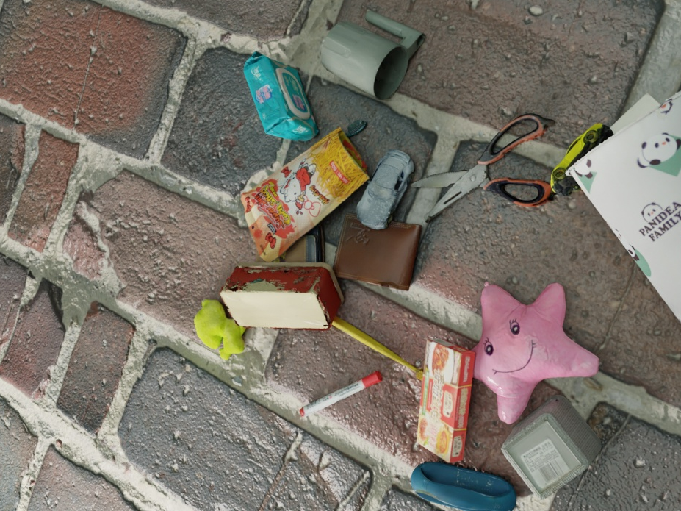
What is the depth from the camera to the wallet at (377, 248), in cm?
99.7
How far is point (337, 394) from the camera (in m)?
1.008
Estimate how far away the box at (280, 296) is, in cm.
100.8
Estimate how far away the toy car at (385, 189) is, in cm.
98.2
